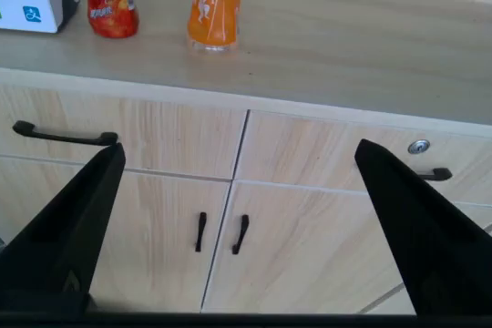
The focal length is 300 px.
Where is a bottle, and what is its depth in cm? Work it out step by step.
Location: (212, 25)
Edges: (188, 25), (237, 25)
Size in pixels = 237 - 188 = 49 px
True size ≈ 5.9 cm
Depth = focal length · true size / size in pixels = 300 · 5.9 / 49 = 36.1 cm
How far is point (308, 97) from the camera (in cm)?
36.4
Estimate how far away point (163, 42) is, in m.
0.40
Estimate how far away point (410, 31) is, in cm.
52.5
